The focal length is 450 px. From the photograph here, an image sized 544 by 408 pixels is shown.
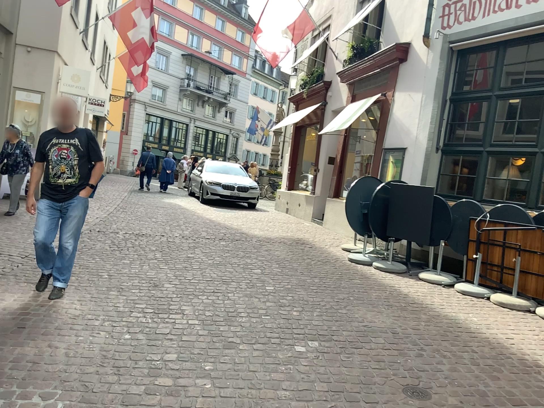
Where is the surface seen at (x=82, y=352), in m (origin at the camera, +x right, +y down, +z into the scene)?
(-1.19, 0.95, 2.91)

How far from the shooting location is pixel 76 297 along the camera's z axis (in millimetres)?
3941

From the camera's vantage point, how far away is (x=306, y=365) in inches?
118

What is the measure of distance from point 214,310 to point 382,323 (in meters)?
1.47

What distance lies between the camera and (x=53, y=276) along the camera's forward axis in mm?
4023

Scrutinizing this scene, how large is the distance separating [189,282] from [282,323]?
136 cm

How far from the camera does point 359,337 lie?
356 centimetres

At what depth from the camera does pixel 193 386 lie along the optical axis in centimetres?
261

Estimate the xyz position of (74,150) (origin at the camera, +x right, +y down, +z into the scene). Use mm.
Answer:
(-1626, -448, 3814)

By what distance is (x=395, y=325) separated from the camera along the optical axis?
3.93 m

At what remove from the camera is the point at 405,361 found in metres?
3.19

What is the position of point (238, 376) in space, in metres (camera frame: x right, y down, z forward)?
(-0.18, 1.05, 2.77)

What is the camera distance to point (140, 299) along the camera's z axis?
159 inches

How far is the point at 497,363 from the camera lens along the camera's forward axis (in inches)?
130

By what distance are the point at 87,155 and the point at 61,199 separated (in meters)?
0.43

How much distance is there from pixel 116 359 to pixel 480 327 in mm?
3125
